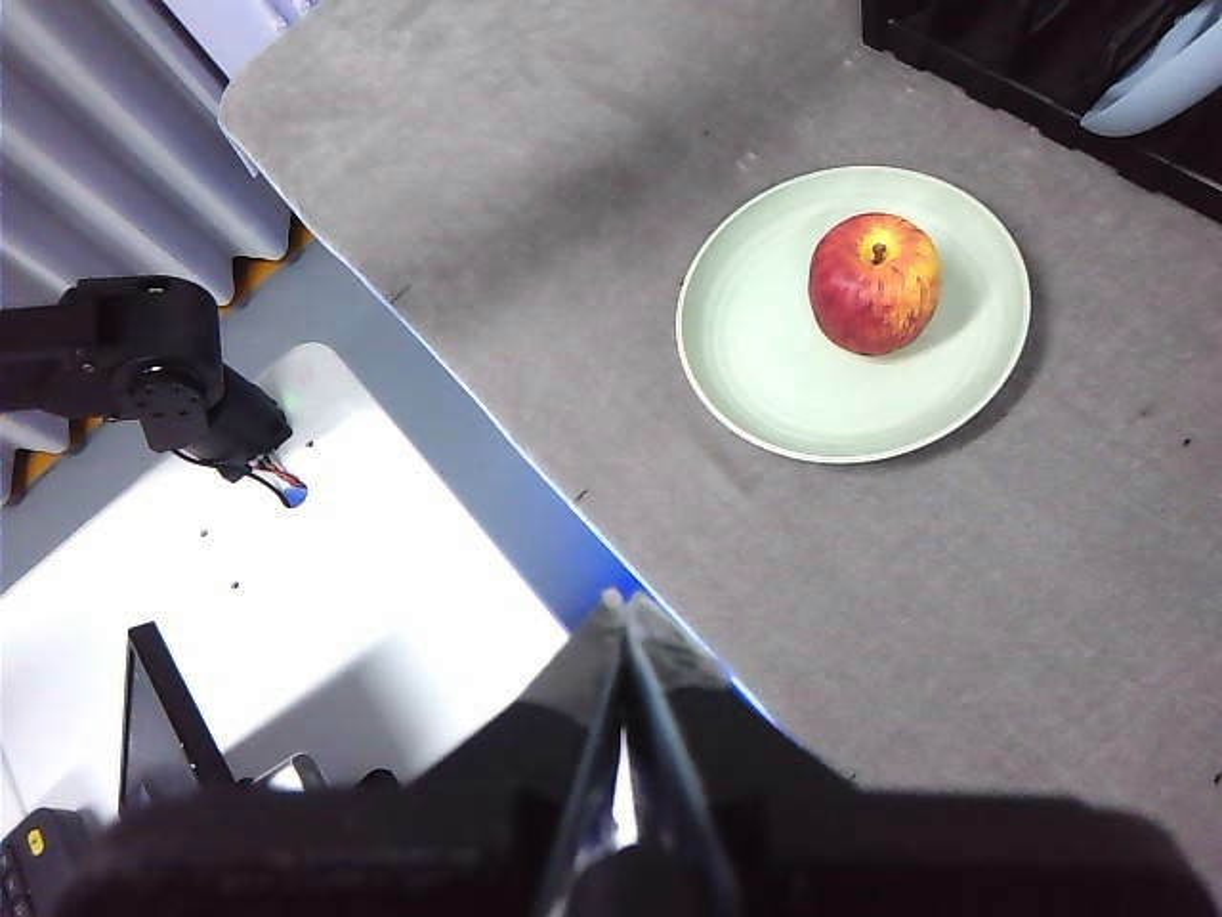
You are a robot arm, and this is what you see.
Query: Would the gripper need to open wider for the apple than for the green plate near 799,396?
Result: no
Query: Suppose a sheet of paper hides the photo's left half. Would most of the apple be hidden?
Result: no
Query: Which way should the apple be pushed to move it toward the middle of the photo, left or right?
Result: left
